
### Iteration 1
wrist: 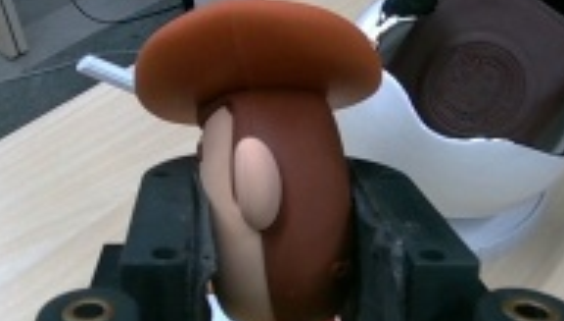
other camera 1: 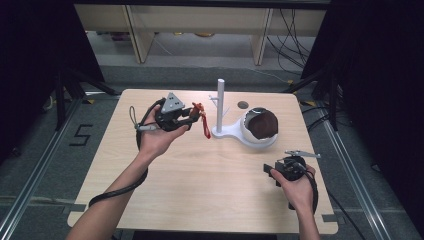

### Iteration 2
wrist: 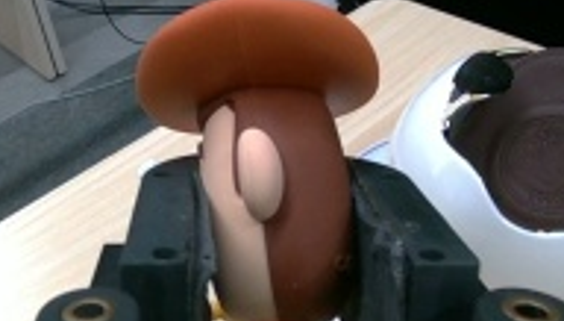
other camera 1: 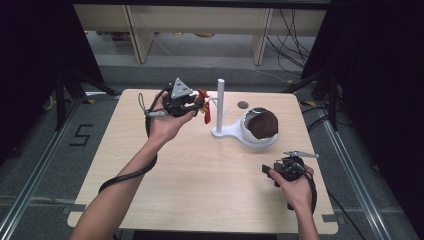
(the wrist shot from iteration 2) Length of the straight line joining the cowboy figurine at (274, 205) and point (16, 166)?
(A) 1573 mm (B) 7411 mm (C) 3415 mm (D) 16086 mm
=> (A) 1573 mm
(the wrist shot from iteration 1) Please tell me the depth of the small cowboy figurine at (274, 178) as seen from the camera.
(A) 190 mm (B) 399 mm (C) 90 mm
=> (C) 90 mm
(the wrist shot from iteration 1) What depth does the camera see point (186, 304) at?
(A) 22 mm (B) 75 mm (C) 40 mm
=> (B) 75 mm
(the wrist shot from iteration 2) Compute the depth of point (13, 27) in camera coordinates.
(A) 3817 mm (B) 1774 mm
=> (B) 1774 mm
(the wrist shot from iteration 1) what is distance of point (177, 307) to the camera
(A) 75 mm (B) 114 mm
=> (A) 75 mm
